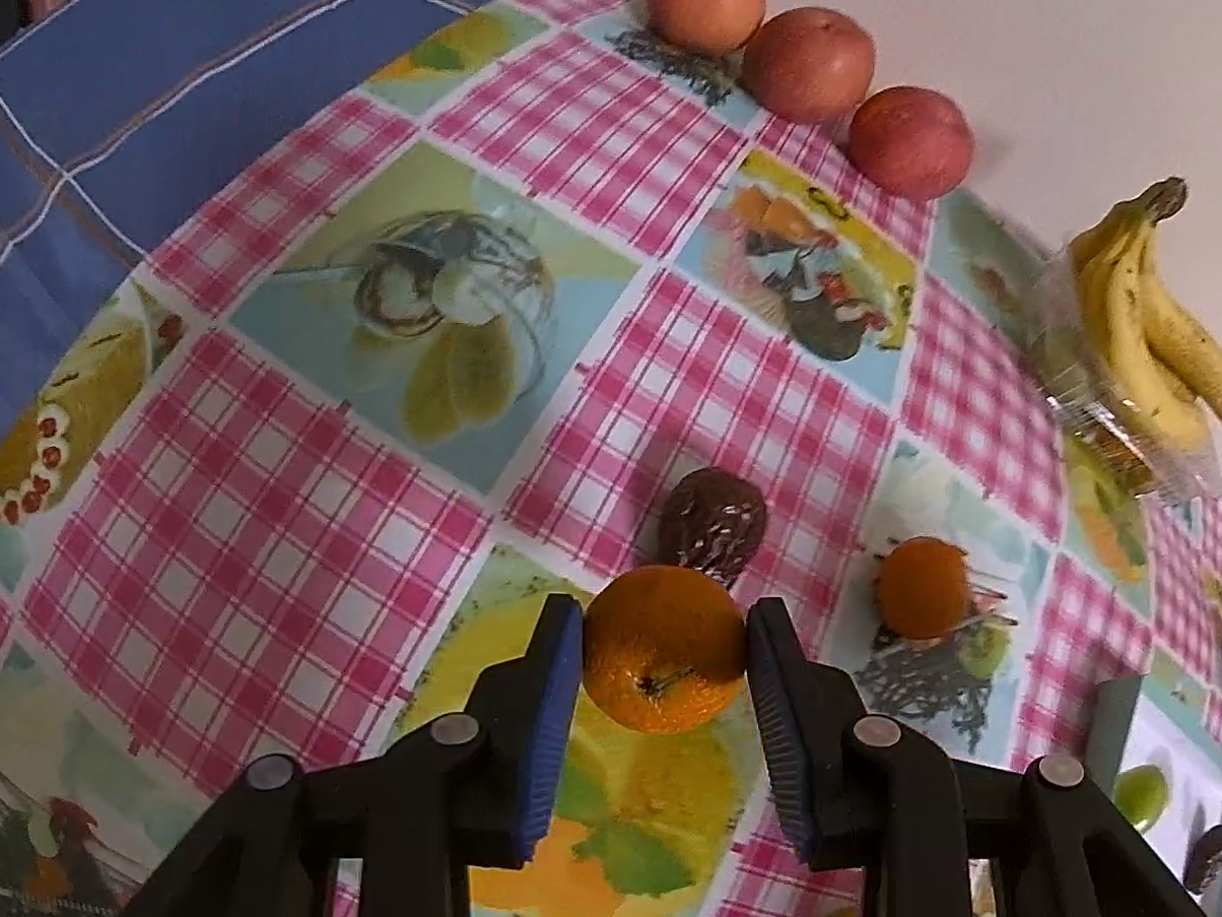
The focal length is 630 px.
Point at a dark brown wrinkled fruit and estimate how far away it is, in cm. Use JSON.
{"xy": [715, 520], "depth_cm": 18.6}
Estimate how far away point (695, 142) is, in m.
0.28
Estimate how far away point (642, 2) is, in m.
0.34
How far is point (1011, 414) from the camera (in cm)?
30.1
